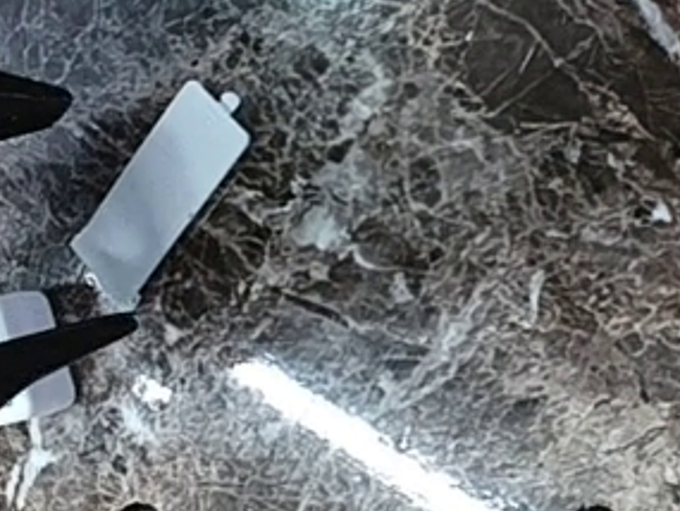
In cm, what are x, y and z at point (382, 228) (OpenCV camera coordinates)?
(1.0, -0.6, 18.6)

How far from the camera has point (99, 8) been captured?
0.704 ft

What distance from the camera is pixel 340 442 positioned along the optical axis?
19.6cm

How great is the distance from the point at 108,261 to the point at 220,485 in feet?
0.22

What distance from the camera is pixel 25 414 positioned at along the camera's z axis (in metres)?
0.21

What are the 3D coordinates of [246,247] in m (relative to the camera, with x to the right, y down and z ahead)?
(-0.023, -0.002, 0.201)

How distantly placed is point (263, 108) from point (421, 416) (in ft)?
0.27

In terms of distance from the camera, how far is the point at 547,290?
0.17 m

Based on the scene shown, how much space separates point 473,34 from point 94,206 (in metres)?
0.12

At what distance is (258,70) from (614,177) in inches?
3.48

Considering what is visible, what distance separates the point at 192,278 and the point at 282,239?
0.03 metres

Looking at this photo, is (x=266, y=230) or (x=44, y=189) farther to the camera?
(x=44, y=189)

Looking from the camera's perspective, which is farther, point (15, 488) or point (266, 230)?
point (15, 488)

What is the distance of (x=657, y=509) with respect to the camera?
165 mm

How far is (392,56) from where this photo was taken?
180mm

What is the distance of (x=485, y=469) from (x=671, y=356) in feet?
0.16

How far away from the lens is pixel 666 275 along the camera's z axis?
0.526 ft

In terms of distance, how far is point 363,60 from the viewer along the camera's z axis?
0.18 meters

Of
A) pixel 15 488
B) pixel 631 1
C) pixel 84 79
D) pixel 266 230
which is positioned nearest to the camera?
pixel 631 1

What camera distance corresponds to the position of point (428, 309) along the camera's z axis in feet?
0.60

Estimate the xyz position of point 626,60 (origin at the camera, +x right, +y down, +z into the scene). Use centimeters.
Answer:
(6.0, -3.9, 15.9)

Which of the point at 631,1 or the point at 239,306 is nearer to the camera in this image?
the point at 631,1

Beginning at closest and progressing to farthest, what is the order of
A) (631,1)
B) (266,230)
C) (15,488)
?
(631,1)
(266,230)
(15,488)
